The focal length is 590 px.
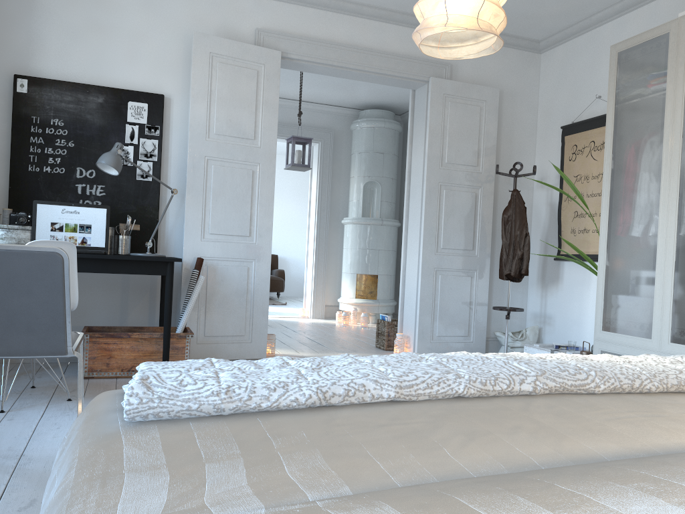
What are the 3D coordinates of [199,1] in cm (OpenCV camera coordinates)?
(-104, -194, 433)

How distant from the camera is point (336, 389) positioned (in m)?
0.98

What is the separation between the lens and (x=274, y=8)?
4524 mm

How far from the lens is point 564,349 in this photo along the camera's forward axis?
4518 mm

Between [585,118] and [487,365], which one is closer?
[487,365]

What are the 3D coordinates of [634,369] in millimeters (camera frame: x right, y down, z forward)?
(614, 214, 1247)

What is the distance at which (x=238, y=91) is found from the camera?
433cm

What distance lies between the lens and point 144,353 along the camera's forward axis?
3.70 metres

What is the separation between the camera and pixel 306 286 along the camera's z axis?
8.11 metres

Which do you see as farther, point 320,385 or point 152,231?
point 152,231

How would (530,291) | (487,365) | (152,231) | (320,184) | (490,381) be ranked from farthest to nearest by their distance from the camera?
(320,184) > (530,291) > (152,231) > (487,365) > (490,381)

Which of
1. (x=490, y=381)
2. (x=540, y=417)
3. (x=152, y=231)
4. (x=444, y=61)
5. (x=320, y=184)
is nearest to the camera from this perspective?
(x=540, y=417)

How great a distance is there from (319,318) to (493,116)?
3745 mm

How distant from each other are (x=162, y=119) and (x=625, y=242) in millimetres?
4459

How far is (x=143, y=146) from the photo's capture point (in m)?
4.18

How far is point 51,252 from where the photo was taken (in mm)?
1884

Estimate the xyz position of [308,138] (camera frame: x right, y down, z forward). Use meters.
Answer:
(-0.35, -1.32, 6.05)

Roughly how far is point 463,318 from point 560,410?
13.5ft

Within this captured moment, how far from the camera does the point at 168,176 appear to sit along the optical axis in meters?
4.30

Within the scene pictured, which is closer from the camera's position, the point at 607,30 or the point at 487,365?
the point at 487,365

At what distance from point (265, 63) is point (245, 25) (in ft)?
1.11

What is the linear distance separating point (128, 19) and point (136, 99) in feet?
1.88

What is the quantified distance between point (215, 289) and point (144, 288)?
20.0 inches
